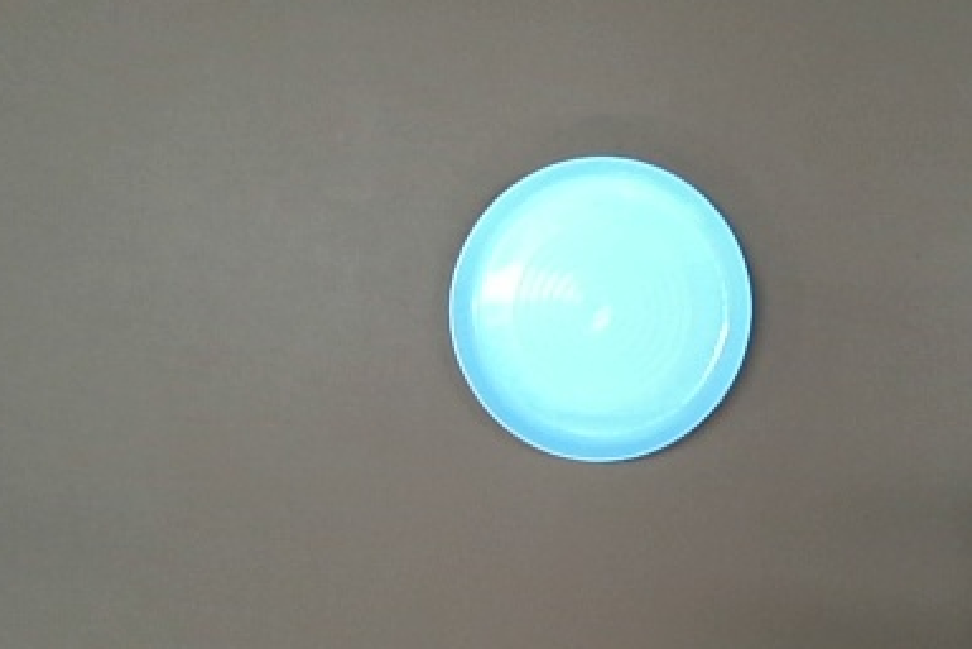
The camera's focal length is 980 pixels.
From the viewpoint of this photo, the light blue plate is 612mm away.
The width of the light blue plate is 187mm.
